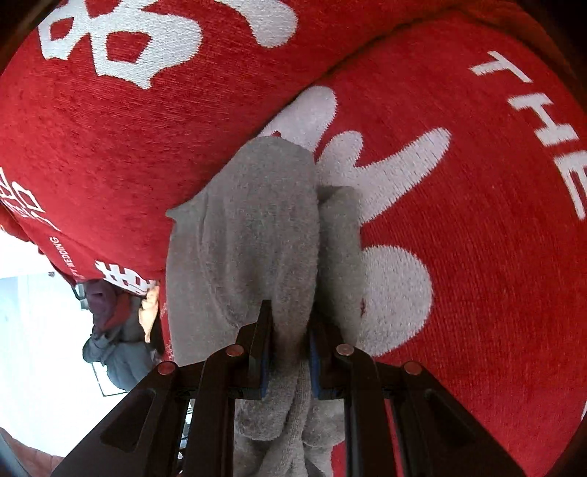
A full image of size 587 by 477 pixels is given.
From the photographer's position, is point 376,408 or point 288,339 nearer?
point 376,408

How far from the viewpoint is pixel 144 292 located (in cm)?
74.1

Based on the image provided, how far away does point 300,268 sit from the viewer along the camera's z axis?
9.9 centimetres

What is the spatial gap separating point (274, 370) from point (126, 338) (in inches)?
42.12

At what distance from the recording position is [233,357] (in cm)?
7.1

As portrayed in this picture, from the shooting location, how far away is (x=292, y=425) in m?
0.091

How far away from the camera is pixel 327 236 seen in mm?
111

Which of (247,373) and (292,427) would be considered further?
(292,427)

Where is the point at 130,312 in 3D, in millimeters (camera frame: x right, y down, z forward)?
(-719, 286, 810)

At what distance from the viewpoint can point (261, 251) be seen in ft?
0.409

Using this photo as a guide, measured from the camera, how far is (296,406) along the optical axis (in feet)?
0.299

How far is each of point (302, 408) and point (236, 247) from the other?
0.100 metres

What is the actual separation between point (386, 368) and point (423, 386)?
1.7 centimetres

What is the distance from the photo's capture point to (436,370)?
0.076m

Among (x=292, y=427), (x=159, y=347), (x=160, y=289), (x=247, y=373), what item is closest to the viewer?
(x=247, y=373)

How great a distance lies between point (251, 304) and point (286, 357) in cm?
4.7

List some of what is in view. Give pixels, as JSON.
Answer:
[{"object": "pale floor", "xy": [33, 330]}]

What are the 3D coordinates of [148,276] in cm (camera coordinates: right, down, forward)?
(-41.3, 8.0, 56.3)
